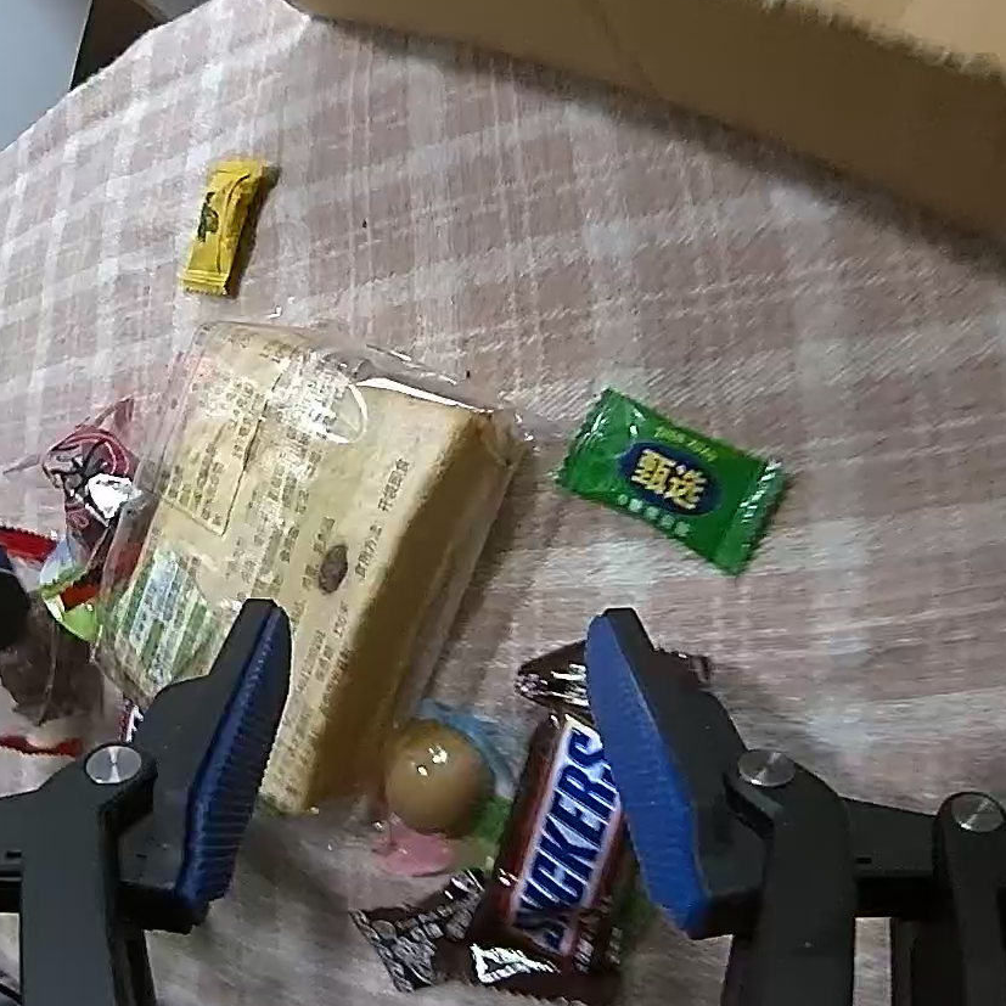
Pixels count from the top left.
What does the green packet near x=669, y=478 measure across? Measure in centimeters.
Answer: about 2.2 centimeters
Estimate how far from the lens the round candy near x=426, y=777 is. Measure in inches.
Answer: about 6.3 inches
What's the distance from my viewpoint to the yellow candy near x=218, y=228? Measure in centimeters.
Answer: about 23.3 centimeters
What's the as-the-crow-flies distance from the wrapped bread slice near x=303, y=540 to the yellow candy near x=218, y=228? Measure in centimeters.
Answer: about 12.0 centimeters
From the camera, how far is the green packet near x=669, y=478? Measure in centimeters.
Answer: about 15.5 centimeters
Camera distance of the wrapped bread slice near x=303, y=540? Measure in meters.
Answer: about 0.166 meters
